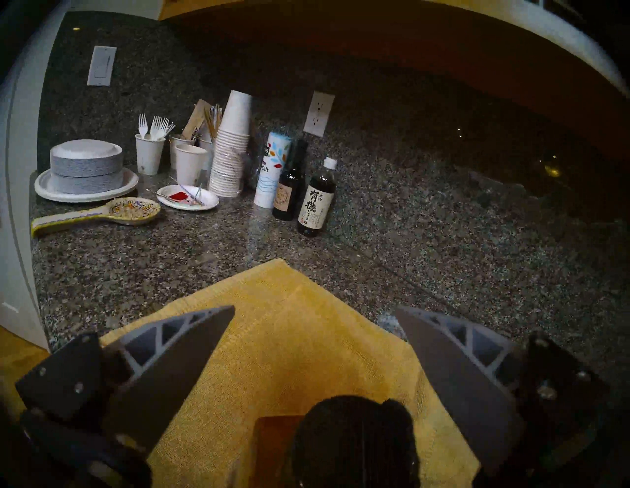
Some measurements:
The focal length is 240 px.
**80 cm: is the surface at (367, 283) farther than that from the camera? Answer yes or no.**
No

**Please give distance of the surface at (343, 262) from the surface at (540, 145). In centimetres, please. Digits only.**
47.9

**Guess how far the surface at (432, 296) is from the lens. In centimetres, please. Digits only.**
56.2

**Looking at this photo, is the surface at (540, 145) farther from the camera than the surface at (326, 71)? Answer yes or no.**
No

